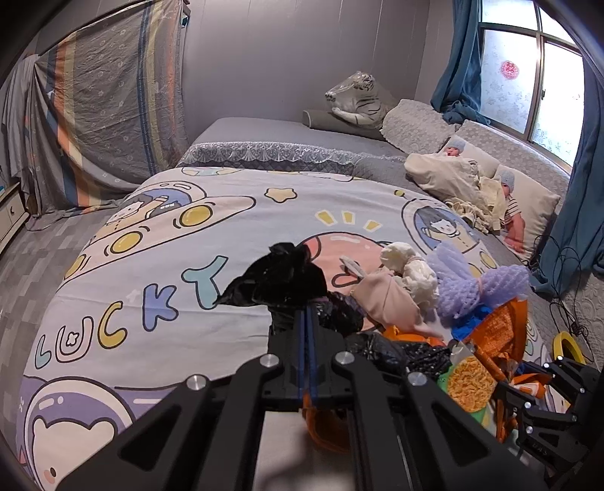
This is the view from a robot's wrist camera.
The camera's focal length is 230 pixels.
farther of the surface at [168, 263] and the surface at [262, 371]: surface at [168, 263]
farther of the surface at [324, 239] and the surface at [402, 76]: surface at [402, 76]
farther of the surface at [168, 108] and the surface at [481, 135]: surface at [168, 108]
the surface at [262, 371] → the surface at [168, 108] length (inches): 68
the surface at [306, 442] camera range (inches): 5
